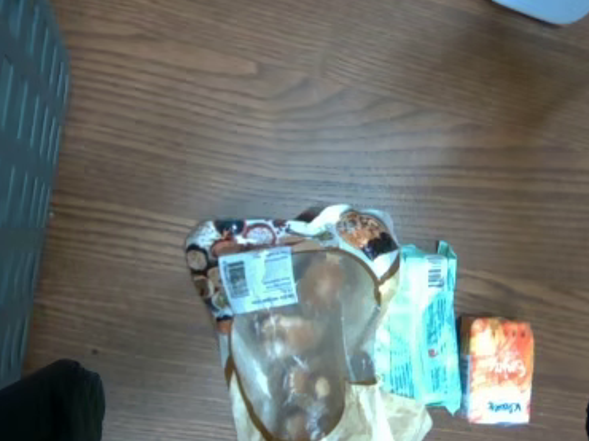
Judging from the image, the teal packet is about 4.3 inches long.
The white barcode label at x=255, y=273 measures 1.8 inches across.
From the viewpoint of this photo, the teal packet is 14.7 inches away.
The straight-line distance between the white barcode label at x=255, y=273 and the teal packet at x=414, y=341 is 5.0 inches.
